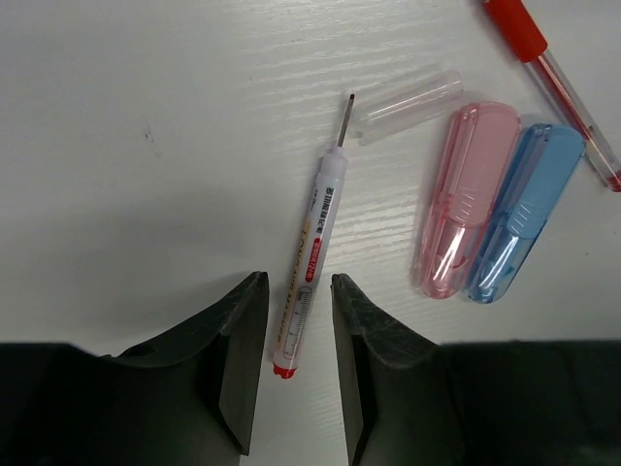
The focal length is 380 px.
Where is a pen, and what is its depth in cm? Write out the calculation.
Pixel: (331, 179)
Edges: (279, 376), (352, 94)
Size in pixels = √((352 - 279)² + (376 - 94)²) = 291 px
Actual size ≈ 12.4 cm
Distance from the camera = focal length · actual size / size in pixels = 380 · 12.4 / 291 = 16.2 cm
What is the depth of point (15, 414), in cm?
3.1
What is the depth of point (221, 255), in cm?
15.4
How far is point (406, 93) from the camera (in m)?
0.148
